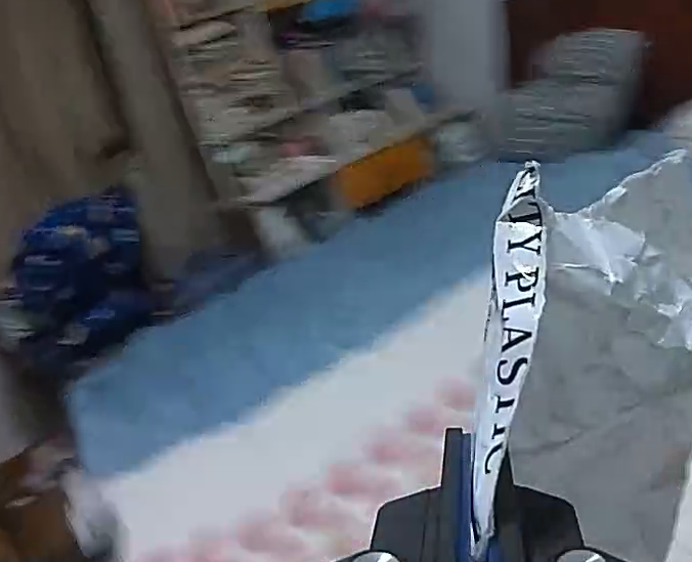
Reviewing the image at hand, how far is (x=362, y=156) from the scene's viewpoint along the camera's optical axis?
2.67 metres

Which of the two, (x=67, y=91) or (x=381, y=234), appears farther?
(x=67, y=91)

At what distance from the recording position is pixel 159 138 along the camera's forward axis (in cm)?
270.2

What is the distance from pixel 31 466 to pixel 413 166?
2185mm

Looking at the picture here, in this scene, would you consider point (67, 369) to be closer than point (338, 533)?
No

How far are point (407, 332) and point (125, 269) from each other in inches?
52.69

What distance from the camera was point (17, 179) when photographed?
244.3 cm

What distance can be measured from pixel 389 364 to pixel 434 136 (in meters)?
1.98

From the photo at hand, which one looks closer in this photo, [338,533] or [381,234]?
[338,533]

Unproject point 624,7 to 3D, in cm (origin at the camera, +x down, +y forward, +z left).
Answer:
(-99.9, 196.0, -96.3)

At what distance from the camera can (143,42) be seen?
260.9 centimetres

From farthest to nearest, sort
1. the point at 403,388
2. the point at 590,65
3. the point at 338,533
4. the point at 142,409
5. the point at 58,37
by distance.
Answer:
the point at 58,37, the point at 590,65, the point at 142,409, the point at 403,388, the point at 338,533

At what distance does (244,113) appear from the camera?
2.67 meters

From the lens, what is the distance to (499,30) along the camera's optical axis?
2.62 metres

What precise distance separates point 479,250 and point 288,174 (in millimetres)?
1296

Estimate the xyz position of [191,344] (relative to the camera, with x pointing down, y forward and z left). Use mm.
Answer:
(168, 1678, 421)

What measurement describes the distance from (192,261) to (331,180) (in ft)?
2.38

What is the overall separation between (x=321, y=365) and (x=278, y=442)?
0.27 m

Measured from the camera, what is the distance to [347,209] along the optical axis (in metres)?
2.65

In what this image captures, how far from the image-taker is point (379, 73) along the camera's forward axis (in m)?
2.97

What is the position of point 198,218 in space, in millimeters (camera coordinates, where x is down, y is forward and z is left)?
(-281, 2835, 682)

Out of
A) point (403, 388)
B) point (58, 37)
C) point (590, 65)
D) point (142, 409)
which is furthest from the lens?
point (58, 37)

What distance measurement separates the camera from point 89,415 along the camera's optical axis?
144.0 cm
